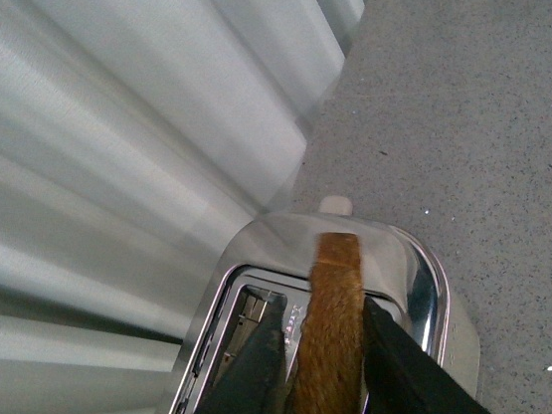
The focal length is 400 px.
(1) At which pixel can you see the toaster, and how far away, in inches? Not visible? Then just say "n/a".
Solution: 415,284, 8 inches
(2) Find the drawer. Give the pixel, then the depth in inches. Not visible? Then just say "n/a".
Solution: n/a
(3) Estimate the camera's range to the spot at pixel 440,129. Give it in inches. Round it. Just the number.
Solution: 17
(4) At which pixel can you see the bread, and how far away, in inches? Not visible? Then just say "n/a".
Solution: 329,343, 3 inches
